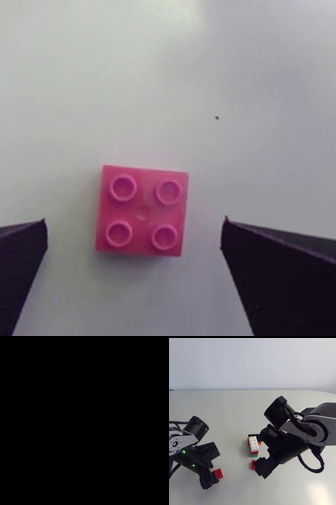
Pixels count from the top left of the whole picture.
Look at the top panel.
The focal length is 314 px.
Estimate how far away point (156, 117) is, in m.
0.133
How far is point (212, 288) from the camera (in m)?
0.125
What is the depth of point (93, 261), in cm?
12.4
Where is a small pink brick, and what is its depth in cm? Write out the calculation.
Location: (143, 211)
Opposite edges: (98, 208), (185, 215)
Apparent span = sqrt((185 - 98)^2 + (215 - 208)^2) = 87 px
Physical span: about 3.1 cm
Depth = focal length * physical span / apparent span = 314 * 3.1 / 87 = 11.2 cm
